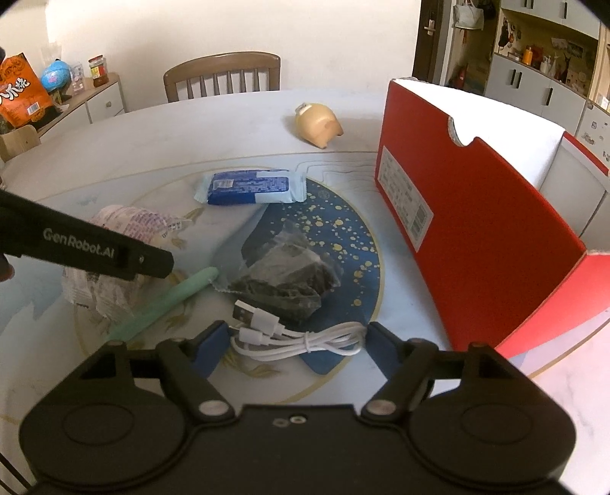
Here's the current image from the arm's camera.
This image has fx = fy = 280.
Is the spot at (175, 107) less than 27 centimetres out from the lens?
no
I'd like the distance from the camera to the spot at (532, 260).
Roughly 9.0 centimetres.
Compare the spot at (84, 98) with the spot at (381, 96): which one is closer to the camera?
the spot at (381, 96)
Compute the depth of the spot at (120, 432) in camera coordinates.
Close to 4.1 centimetres.
